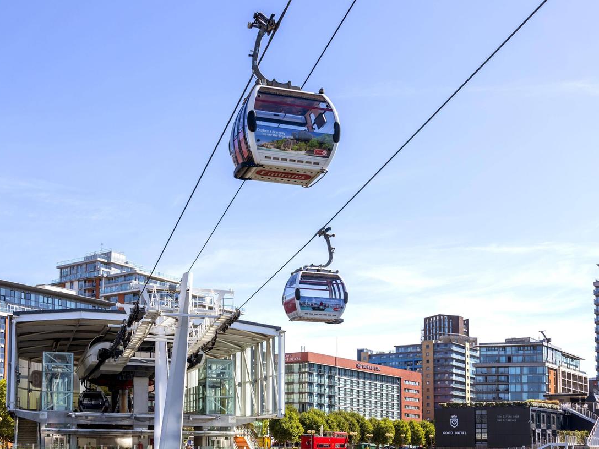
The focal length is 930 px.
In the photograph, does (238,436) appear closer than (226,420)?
No

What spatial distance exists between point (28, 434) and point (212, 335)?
31.3m

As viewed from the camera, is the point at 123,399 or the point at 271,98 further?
the point at 123,399

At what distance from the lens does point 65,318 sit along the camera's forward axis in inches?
2391

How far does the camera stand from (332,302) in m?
37.8

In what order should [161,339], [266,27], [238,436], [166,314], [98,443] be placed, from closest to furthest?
[266,27] → [166,314] → [161,339] → [98,443] → [238,436]

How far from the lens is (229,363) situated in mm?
66622

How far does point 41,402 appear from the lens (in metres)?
62.2

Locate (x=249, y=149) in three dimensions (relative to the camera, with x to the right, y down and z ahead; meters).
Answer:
(-1.10, -1.64, 20.42)

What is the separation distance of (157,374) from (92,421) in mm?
20039

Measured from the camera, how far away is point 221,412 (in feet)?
217

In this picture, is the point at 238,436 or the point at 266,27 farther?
the point at 238,436

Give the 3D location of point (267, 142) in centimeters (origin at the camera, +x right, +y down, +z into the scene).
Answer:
(-70, -182, 2055)

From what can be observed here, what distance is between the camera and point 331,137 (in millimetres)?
21122

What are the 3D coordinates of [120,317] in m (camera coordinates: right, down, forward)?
(-12.43, 6.46, 64.51)

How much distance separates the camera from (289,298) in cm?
3778

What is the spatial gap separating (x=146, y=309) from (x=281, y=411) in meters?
25.6

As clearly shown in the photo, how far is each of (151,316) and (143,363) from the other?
20.4 metres

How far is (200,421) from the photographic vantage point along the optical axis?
64844 mm

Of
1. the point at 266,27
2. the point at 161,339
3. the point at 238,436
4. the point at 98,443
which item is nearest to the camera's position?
the point at 266,27

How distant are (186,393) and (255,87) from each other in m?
61.8

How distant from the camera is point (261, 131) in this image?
2044 centimetres

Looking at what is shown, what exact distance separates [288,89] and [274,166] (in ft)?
5.77
